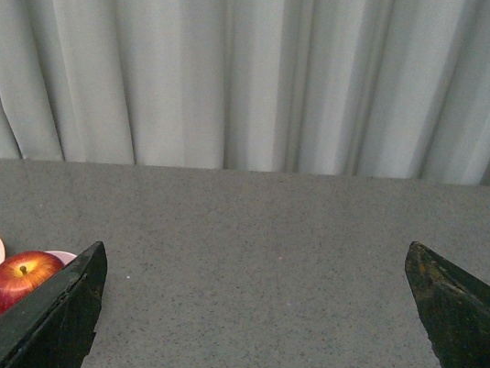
| the apple target offset from the gripper tips | 20.2 centimeters to the left; 20.1 centimeters down; 18.8 centimeters forward |
